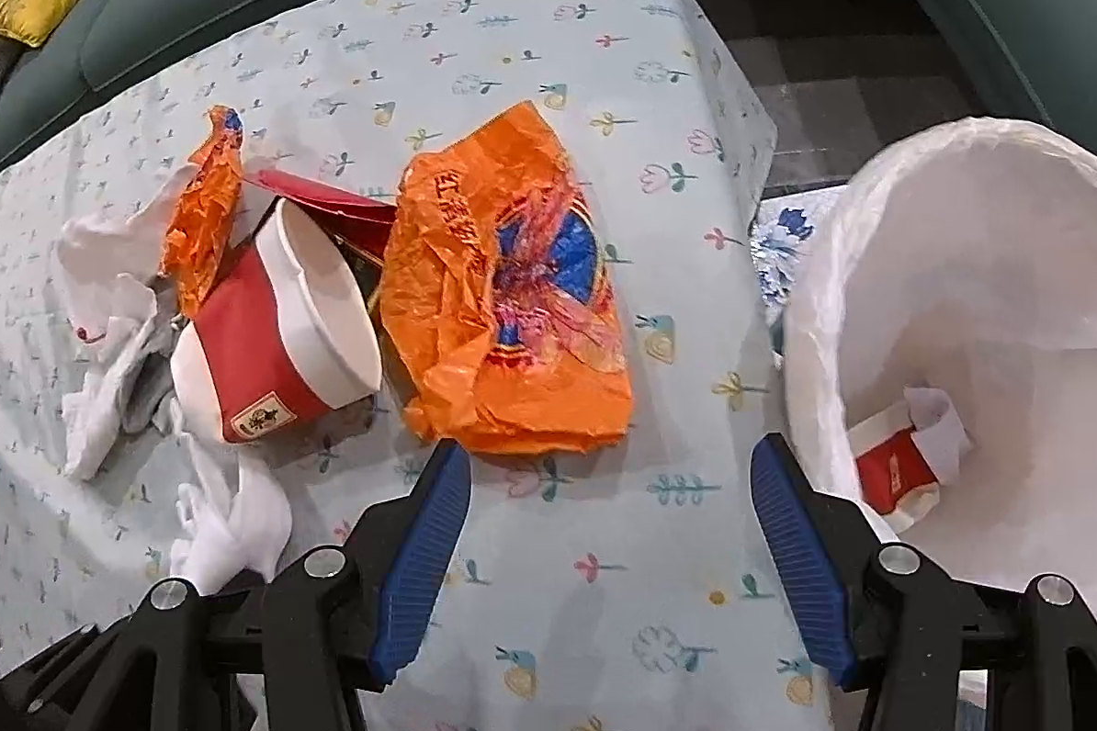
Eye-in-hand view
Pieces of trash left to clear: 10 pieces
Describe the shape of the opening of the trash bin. The bin's opening is rounded.
need width of the large orange wrapper seen at (506, 289) Close to 9.0 centimetres.
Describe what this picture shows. A gripper with blue-padded fingers is held over a patterned tablecloth with crumpled orange wrappers, a red and white paper cup and white tissues, next to a lined trash bin.
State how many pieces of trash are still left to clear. There are 10 pieces of trash left to clear.
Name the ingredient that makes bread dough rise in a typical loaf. Yeast
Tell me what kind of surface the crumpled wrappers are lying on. They are on a table covered with a pale cloth patterned with small flowers and birds.
